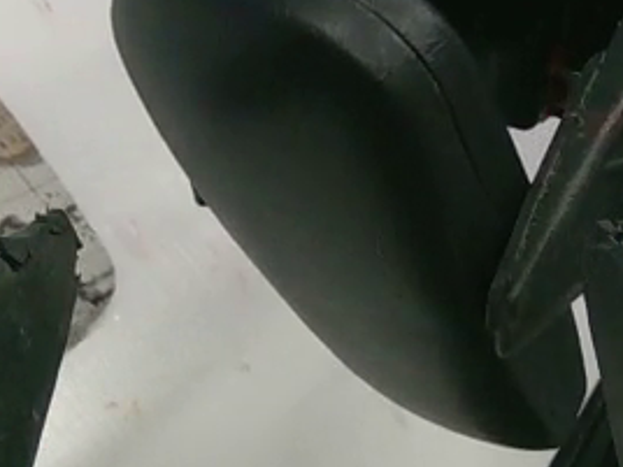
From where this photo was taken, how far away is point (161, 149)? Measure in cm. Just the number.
50.0
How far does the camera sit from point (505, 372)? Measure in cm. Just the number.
17.3
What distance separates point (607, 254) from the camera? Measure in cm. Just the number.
13.7
